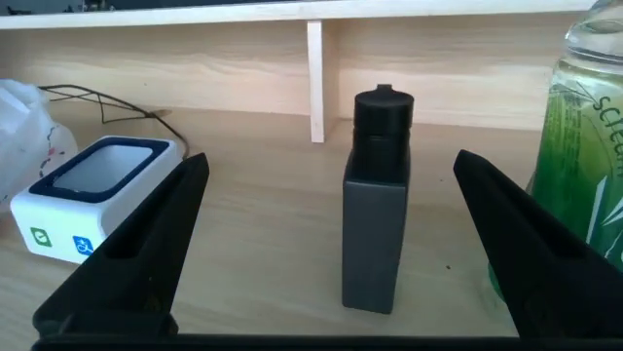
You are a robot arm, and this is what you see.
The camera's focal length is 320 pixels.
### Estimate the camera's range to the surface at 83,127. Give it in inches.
22.5 in.

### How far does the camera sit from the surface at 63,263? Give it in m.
Estimated at 0.274 m.

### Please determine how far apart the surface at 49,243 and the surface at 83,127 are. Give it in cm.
roughly 40.6 cm

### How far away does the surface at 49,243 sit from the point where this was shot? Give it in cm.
It's roughly 25.1 cm from the lens.

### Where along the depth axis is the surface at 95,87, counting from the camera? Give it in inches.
About 26.7 in.

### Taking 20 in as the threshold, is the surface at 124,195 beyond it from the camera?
Nope.

